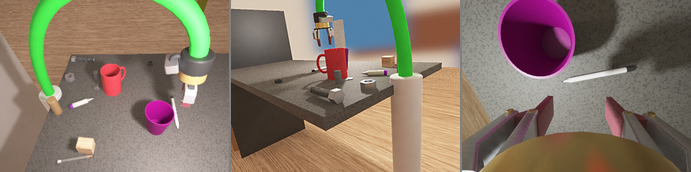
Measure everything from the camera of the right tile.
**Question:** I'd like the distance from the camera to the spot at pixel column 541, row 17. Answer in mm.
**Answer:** 160 mm.

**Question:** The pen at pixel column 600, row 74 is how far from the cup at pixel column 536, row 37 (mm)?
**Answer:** 132 mm.

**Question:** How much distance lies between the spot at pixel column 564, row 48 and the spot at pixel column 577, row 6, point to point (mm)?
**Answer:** 73 mm.

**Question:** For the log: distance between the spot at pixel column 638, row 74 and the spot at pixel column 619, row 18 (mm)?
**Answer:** 108 mm.

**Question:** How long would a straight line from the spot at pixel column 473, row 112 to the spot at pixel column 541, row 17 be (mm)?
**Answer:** 1650 mm.

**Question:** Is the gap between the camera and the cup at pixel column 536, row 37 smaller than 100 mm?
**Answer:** No.

